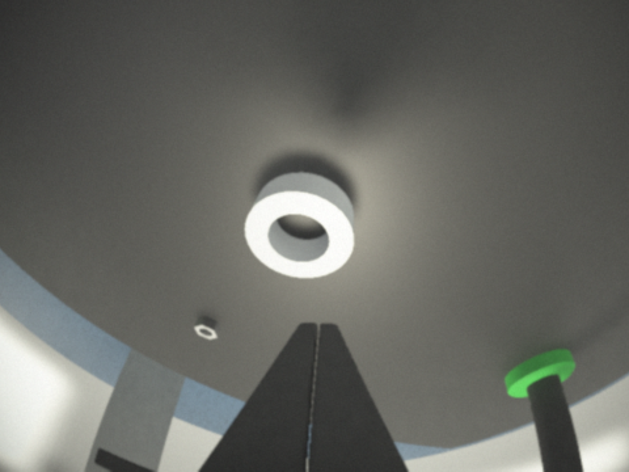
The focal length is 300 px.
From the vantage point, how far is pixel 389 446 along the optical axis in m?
0.066

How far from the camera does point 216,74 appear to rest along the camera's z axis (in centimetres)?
12.0

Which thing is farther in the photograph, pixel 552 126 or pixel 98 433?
pixel 98 433

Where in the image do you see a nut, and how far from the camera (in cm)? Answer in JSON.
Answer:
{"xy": [207, 324], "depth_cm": 23.9}

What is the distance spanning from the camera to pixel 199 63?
0.383 feet

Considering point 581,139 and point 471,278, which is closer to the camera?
point 581,139

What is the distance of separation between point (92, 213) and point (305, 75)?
0.185m

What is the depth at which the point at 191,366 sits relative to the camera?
327mm

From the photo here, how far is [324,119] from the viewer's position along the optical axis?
0.425ft

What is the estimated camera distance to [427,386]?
294 millimetres

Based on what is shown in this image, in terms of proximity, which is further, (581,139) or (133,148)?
(133,148)

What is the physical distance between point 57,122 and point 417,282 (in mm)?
267

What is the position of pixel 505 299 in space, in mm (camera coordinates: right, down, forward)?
(143, 48, 191)

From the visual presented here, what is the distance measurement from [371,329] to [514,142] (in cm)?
17.0

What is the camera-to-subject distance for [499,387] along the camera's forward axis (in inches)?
11.71

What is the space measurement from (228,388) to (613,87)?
1.566ft

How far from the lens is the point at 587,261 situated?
158 mm

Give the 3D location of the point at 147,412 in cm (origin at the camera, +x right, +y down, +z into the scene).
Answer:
(-99.6, 101.5, 136.1)
